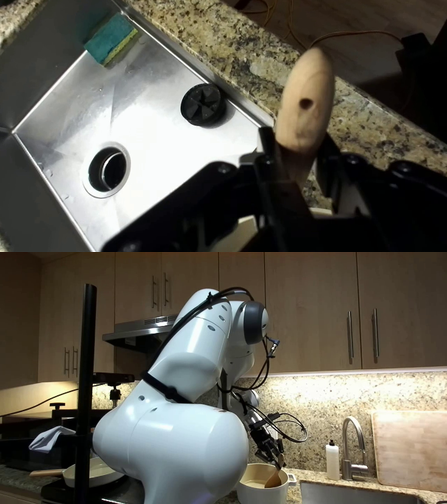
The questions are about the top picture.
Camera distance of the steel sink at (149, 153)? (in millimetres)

617 mm

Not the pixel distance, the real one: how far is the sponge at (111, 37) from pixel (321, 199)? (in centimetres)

58 cm

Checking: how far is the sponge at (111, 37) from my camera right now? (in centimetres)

69 cm

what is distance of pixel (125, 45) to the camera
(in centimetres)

70 cm

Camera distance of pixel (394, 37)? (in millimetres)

1176 mm

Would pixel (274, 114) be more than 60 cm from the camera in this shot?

No

